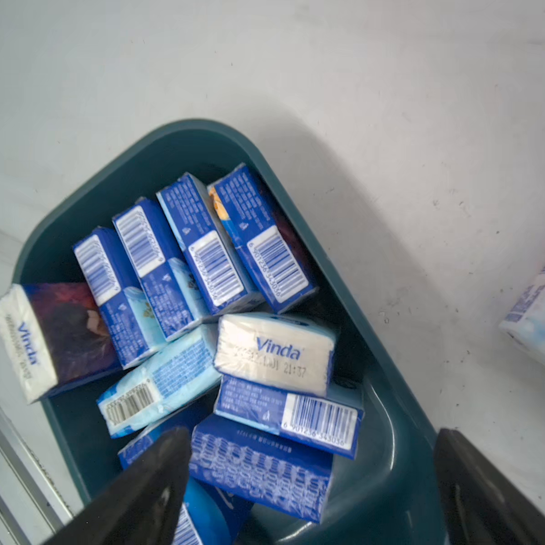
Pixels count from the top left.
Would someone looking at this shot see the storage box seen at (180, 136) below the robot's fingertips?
No.
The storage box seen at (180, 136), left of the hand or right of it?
Left, I think.
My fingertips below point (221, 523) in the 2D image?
No.
